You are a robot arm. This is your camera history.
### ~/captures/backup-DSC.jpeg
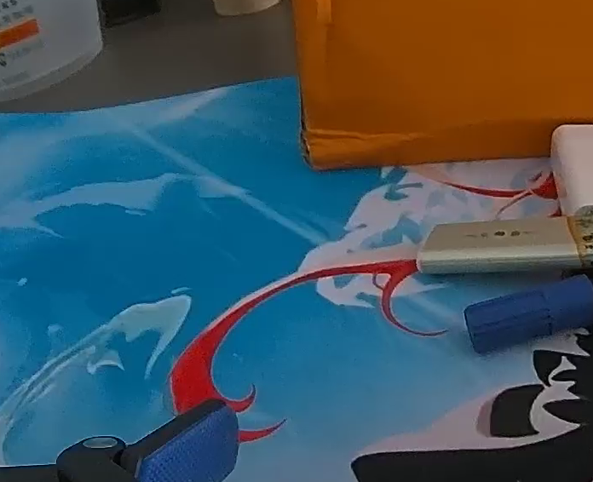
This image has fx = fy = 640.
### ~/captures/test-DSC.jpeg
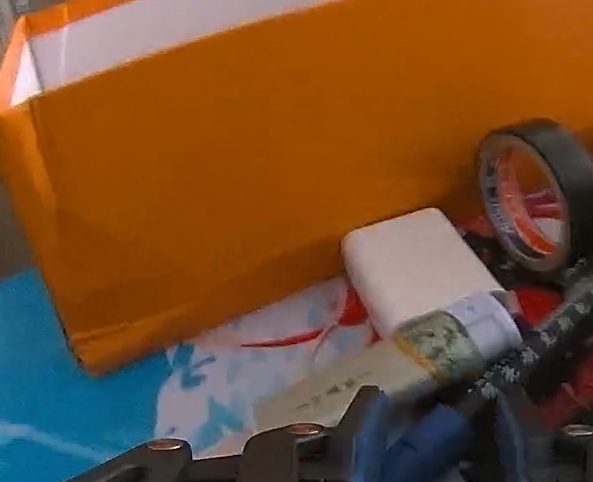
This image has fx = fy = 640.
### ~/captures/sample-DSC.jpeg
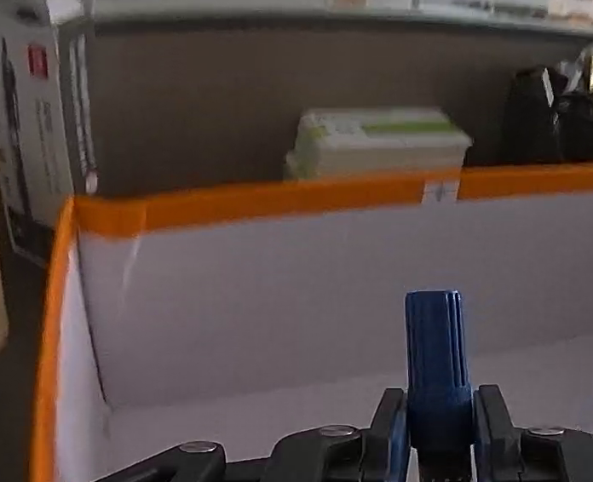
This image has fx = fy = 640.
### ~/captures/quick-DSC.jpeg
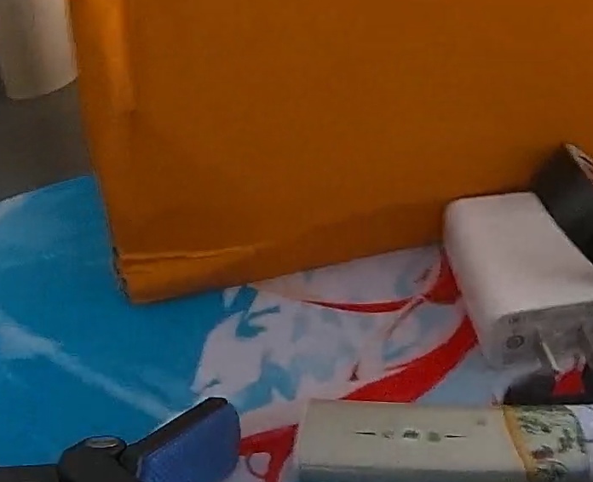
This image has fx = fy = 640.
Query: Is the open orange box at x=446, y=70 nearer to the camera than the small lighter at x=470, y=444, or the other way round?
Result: The small lighter
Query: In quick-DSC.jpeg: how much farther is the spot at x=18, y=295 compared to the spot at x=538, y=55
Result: 1.8 in
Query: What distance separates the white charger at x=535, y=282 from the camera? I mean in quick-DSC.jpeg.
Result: 6.4 in
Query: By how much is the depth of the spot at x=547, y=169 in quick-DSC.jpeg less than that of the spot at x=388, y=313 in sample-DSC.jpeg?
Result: 3.7 in
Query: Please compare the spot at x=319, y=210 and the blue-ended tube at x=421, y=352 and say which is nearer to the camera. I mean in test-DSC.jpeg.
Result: The blue-ended tube at x=421, y=352
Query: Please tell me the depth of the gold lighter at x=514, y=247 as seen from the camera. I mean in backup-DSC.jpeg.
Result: 7.7 in
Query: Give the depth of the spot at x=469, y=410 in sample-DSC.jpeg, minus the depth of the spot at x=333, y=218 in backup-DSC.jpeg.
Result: -5.1 in
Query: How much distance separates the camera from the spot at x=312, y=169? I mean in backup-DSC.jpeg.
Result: 10.9 in
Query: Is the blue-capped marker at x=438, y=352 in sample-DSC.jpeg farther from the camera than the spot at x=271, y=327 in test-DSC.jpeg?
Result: No
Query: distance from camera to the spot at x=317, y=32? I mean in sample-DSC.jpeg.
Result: 14.4 in
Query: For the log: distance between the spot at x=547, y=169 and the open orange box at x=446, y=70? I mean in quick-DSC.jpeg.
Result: 1.7 in
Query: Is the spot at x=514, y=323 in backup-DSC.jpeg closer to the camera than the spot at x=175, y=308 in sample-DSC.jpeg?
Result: Yes
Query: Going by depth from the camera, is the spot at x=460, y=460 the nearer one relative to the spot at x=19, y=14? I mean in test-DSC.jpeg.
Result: Yes
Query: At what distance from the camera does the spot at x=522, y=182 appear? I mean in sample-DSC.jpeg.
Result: 9.9 in
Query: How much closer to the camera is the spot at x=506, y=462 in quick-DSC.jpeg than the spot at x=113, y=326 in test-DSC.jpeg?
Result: 3.4 in
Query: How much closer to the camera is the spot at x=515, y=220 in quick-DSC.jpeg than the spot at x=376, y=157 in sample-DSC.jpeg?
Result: 6.9 in
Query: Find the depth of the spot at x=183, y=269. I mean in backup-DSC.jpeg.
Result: 9.5 in
